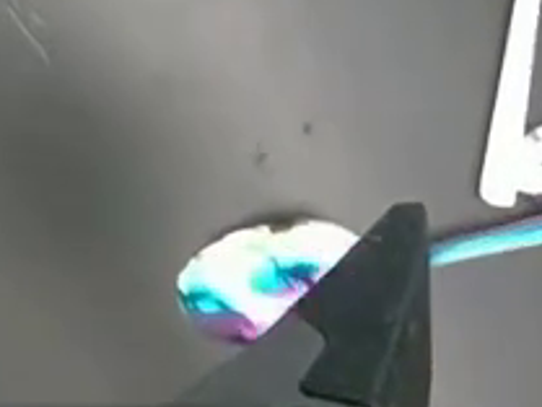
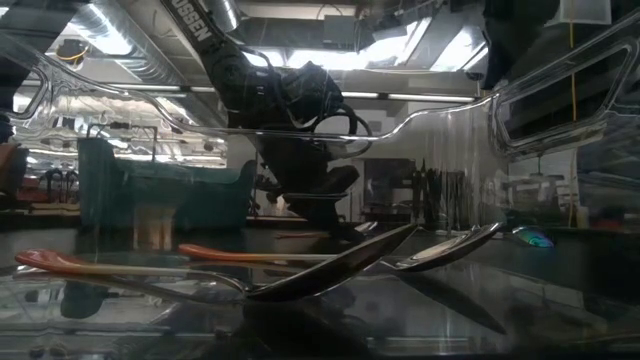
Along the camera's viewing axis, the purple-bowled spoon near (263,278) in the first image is 29.3cm out.
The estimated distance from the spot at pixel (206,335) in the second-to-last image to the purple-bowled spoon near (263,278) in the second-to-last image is 2.8cm.
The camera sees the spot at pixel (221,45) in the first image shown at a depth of 29.0cm.
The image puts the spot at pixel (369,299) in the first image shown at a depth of 7.7cm.
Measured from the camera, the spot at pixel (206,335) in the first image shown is 30.0cm away.
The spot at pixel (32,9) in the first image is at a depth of 27.7cm.
